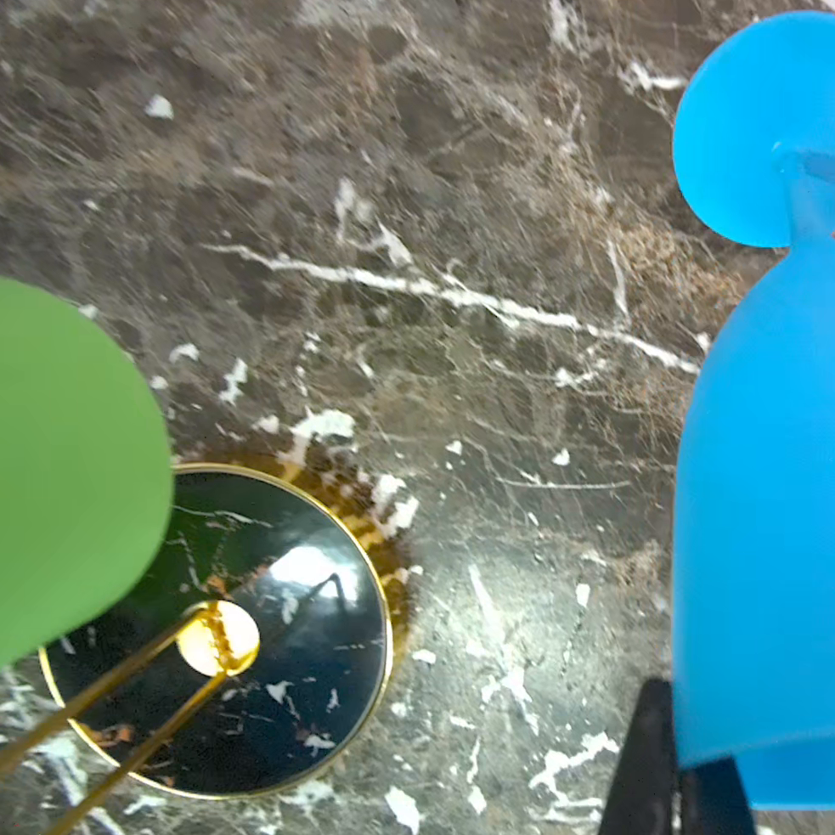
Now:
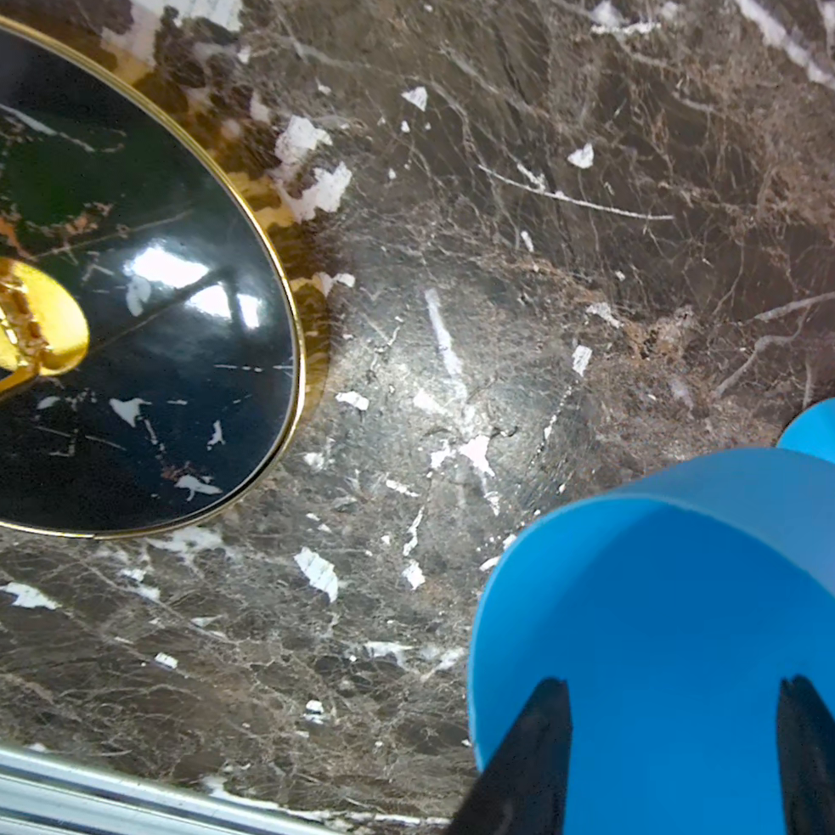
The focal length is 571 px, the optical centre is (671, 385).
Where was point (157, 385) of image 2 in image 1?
[297, 669]
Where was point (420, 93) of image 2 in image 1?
[456, 445]
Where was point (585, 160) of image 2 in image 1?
[564, 459]
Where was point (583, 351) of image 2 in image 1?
[583, 587]
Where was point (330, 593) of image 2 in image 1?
[413, 827]
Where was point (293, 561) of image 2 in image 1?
[384, 800]
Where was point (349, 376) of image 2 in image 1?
[421, 638]
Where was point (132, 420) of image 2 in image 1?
[279, 698]
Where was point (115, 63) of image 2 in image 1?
[283, 470]
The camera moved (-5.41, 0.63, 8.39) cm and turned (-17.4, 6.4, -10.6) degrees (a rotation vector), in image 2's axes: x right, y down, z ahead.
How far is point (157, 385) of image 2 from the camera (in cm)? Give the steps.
In image 1: (297, 669)
Lens distortion: small, but non-square pixels can throw off triangulation
Estimated depth ≈ 18.2 cm
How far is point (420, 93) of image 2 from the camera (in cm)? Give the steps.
In image 1: (456, 445)
Lens distortion: small, but non-square pixels can throw off triangulation
Estimated depth ≈ 17.6 cm
